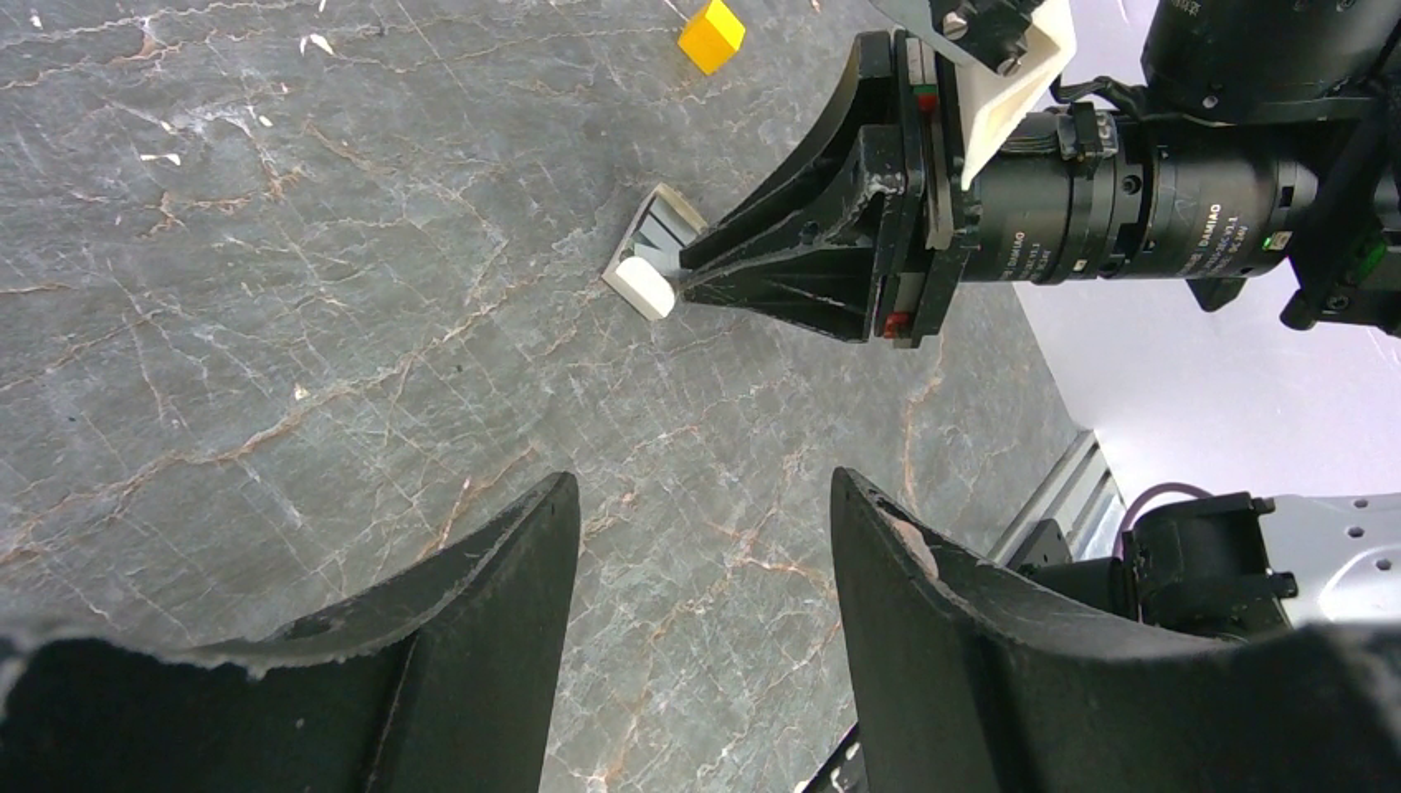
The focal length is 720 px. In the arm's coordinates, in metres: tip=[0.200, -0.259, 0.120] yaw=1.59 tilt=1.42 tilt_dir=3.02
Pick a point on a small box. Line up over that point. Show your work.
Small box: at (712, 37)
Going straight down, the gripper lands at: (461, 582)
Gap right in the image: about 0.081 m
Gap up in the image: about 0.306 m
Image right, in the arm's axes = (cos(yaw), sin(yaw)) = (cos(1.59), sin(1.59)) = (-0.019, 1.000)
Image up, in the arm's axes = (-sin(yaw), cos(yaw)) = (-1.000, -0.019)
Move = gap right * image right + gap up * image up = 0.081 * (-0.019, 1.000) + 0.306 * (-1.000, -0.019) = (-0.308, 0.075) m
Goal = tip + move = (0.200, -0.259) + (-0.308, 0.075) = (-0.108, -0.184) m
Length of the move = sqrt((-0.308)^2 + 0.075^2) = 0.317 m
Already lined up (within 0.02 m)? 0.317 >= 0.02, so no
